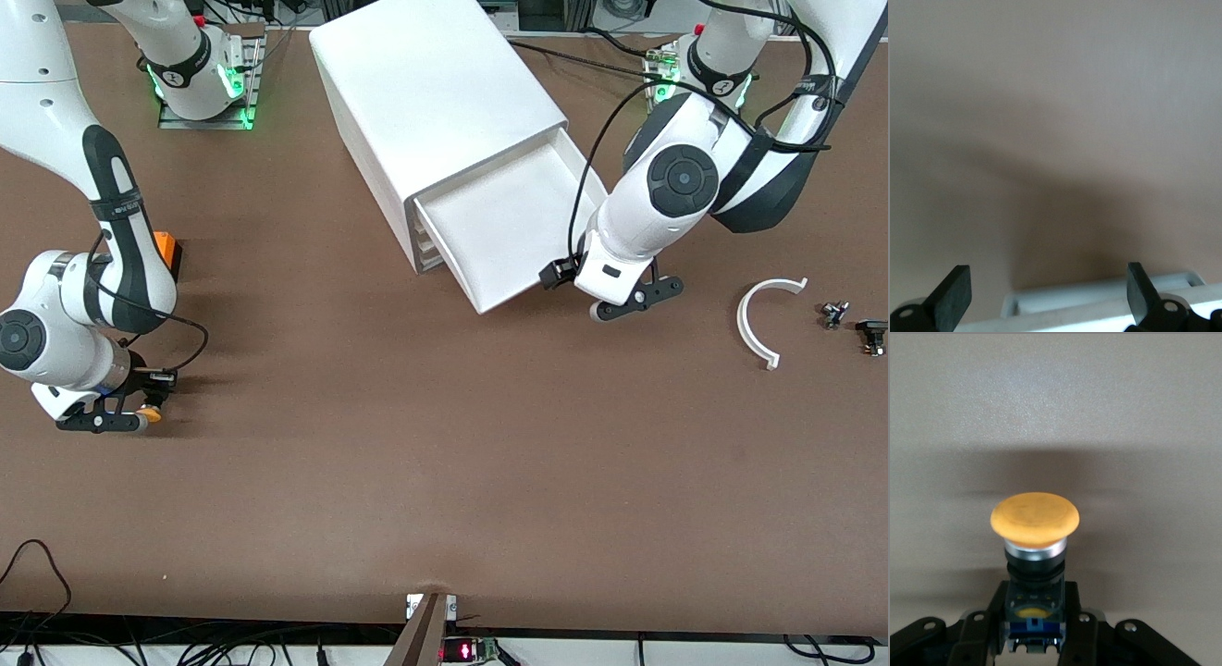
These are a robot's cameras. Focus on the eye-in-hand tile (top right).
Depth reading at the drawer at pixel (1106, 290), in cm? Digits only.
38.1
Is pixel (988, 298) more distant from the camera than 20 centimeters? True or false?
True
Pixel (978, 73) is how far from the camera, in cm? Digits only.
30.6
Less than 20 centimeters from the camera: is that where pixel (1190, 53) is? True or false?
False
